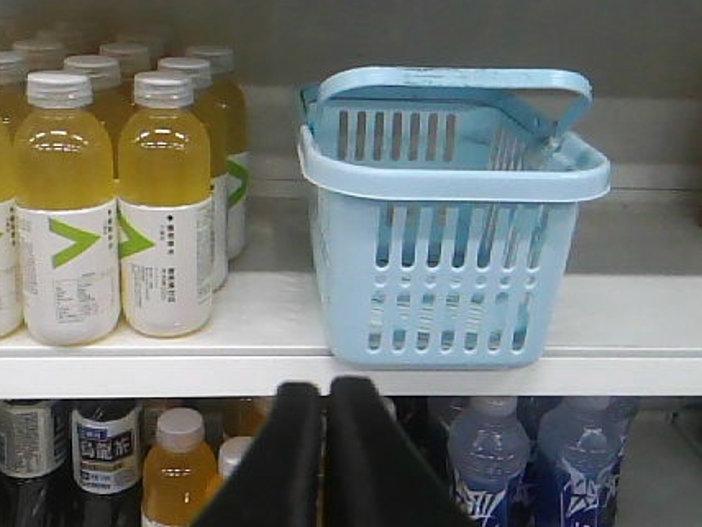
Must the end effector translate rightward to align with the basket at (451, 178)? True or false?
True
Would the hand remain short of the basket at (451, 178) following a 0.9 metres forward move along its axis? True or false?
False
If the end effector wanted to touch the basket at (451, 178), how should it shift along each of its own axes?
0.080 metres right; 0.074 metres down; 0.359 metres forward
